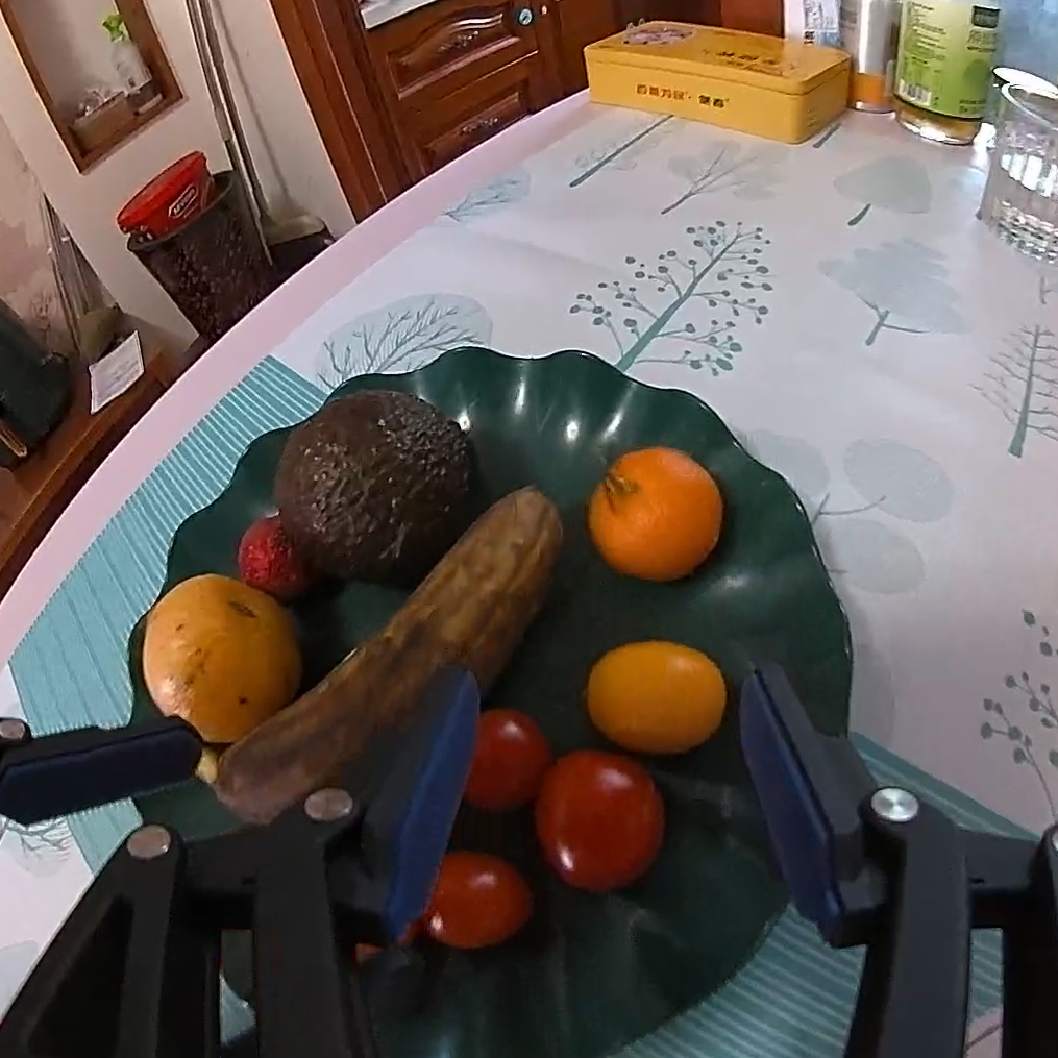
Q: Width of the smaller orange at (656,506) greater than 2.1 centimetres? (Y/N)
A: Y.
Q: ok so the green plate and the large orange at (221,651), which one is further away from the camera in this shot
Tell me briefly.
A: The large orange is further.
Q: distance camera the smaller orange at (656,506)
Round it. Tell me briefly.
A: 18 centimetres, roughly.
